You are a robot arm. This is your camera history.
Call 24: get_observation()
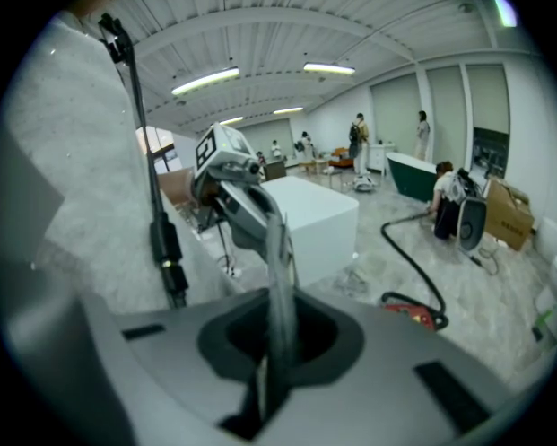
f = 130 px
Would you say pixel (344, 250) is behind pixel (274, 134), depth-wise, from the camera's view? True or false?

False

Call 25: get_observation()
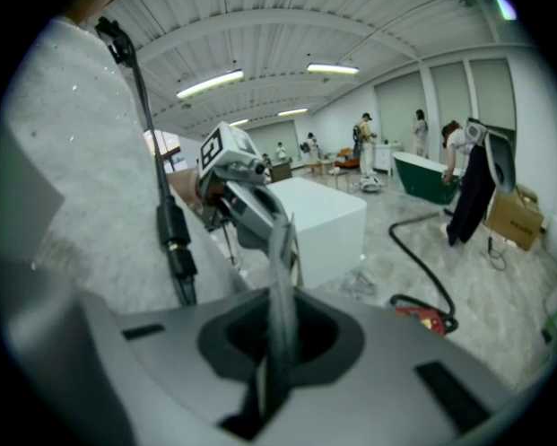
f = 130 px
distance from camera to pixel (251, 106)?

Approximately 3853 millimeters

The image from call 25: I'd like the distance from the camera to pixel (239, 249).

Approximately 1713 millimeters

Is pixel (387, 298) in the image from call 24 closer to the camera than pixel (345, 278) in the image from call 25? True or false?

True

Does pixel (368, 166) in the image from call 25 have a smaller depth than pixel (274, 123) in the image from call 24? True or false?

True

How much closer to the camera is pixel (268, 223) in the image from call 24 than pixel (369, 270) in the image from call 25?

791 millimeters

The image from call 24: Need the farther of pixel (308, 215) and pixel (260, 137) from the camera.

Pixel (260, 137)

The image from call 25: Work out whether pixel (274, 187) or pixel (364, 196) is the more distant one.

Pixel (364, 196)

